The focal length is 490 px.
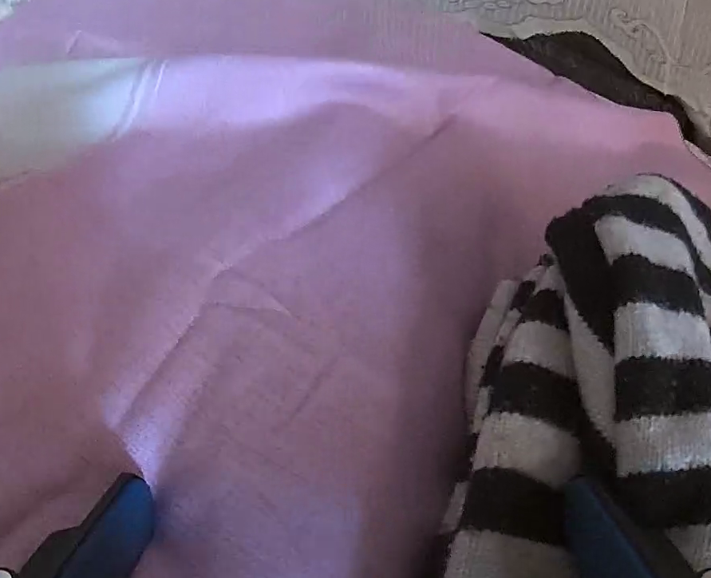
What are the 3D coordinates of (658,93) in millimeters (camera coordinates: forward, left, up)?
(422, -318, 218)

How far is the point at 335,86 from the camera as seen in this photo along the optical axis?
23.0 centimetres

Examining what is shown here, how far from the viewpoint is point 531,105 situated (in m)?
0.283

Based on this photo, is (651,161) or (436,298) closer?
(436,298)

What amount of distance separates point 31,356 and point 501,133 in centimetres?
25.7

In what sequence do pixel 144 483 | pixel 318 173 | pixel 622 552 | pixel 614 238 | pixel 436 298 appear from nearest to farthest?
pixel 622 552
pixel 144 483
pixel 614 238
pixel 436 298
pixel 318 173

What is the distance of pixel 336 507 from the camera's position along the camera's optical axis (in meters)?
0.104

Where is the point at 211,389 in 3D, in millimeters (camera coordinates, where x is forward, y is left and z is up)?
(118, 36, -25)

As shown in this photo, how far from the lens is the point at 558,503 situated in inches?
3.82

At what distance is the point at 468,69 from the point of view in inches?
11.79

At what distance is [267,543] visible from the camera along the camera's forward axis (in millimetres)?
95

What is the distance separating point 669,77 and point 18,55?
574mm

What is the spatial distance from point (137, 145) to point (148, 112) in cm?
2.1

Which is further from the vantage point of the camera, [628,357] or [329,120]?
[329,120]

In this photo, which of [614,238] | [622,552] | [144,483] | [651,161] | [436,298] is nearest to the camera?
[622,552]

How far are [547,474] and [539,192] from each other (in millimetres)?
176

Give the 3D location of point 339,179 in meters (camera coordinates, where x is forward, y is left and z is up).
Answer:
(0.195, 0.006, 0.044)

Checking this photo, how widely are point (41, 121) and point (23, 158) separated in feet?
0.081

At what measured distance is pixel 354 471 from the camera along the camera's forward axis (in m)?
0.111

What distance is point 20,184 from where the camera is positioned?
0.165 m

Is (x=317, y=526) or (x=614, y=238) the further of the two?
(x=614, y=238)

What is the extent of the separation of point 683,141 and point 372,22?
0.272 metres

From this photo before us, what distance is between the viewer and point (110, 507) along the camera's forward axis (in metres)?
0.084
